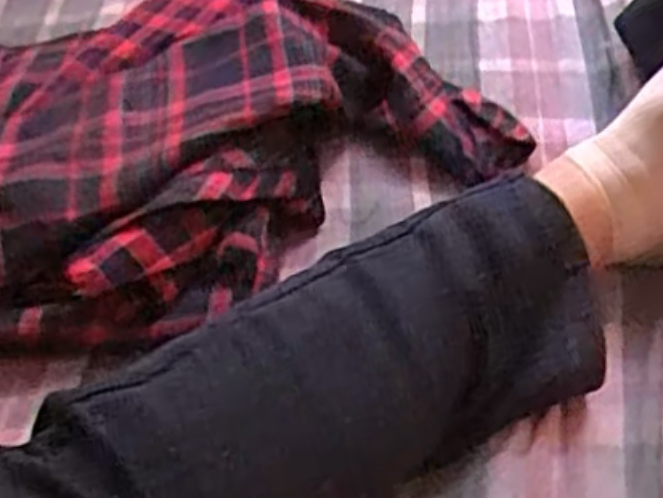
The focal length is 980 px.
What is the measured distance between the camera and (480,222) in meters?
0.506

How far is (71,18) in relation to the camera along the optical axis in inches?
29.97

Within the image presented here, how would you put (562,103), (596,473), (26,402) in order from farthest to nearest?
(562,103) → (26,402) → (596,473)

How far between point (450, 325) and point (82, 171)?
235mm

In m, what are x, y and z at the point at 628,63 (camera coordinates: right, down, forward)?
(0.200, -0.125, 0.643)

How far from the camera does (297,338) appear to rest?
0.468 metres

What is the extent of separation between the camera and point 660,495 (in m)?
0.467

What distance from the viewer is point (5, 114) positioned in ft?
2.166

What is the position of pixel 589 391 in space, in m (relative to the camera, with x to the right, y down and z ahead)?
(0.130, 0.071, 0.497)

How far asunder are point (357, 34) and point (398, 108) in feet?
0.198

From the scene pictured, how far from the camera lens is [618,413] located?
495 millimetres

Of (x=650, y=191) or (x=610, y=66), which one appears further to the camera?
(x=610, y=66)

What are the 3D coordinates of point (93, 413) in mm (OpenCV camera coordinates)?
(-100, 69, 434)

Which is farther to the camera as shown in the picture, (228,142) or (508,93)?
(508,93)

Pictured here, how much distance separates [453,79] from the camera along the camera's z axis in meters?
0.670

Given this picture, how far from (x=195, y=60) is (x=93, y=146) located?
8.7 cm

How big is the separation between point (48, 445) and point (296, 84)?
26.3cm

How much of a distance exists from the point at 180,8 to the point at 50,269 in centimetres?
21.8

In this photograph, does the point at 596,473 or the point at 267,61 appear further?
the point at 267,61

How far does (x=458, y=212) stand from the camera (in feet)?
1.657

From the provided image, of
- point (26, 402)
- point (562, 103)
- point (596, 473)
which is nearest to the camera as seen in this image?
point (596, 473)

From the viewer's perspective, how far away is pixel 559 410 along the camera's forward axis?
1.623ft

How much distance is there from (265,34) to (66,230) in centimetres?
17.5
